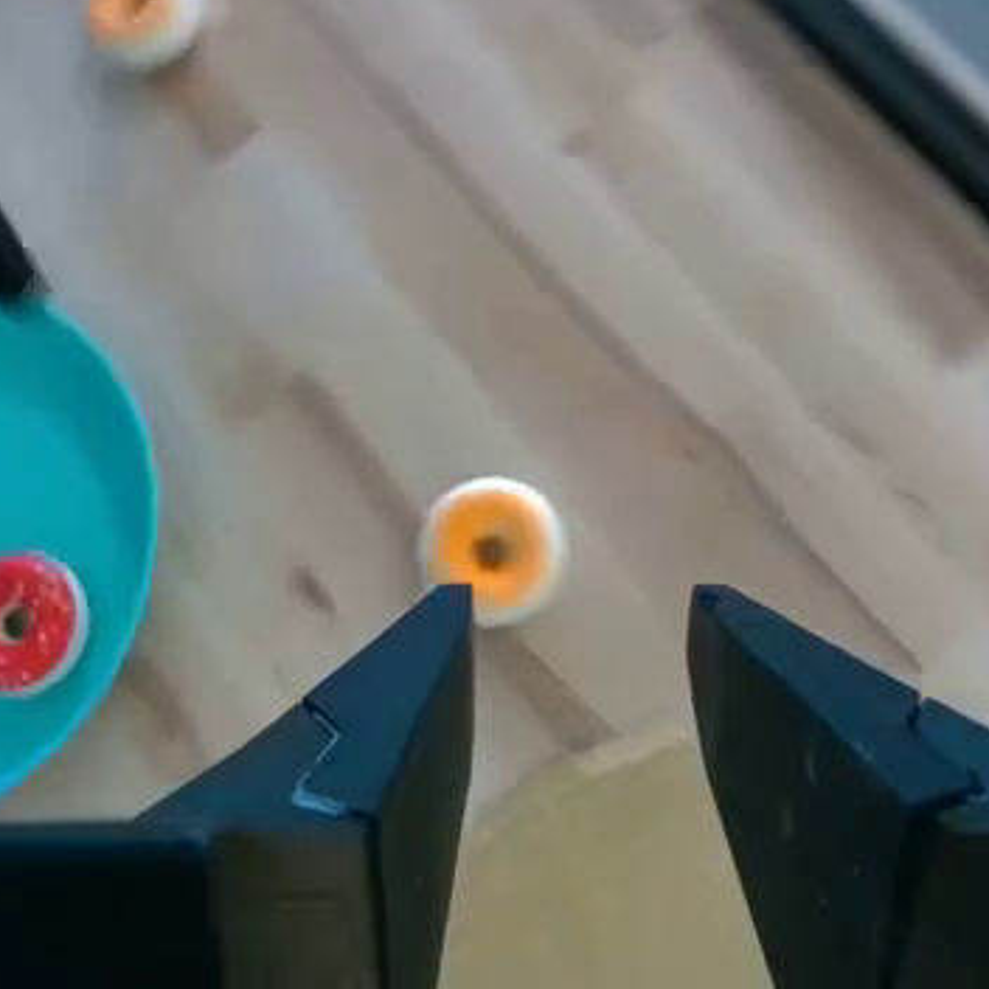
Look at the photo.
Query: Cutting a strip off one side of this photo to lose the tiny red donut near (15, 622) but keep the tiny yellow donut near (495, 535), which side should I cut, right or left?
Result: Left
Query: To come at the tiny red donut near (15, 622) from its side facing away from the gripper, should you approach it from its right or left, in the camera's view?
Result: Left
